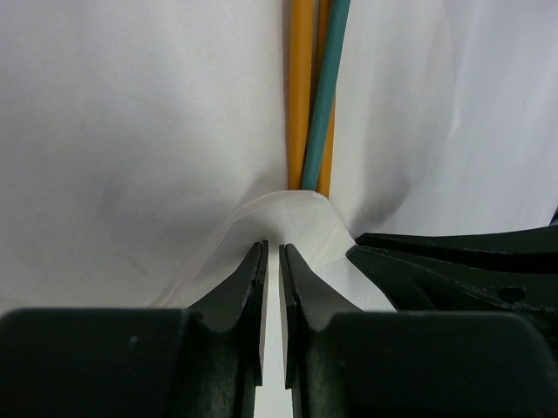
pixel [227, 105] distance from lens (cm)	11.9
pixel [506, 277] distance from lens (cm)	14.4
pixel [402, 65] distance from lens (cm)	16.7
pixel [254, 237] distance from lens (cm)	14.8
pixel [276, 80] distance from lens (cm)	12.7
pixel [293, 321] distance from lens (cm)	7.2
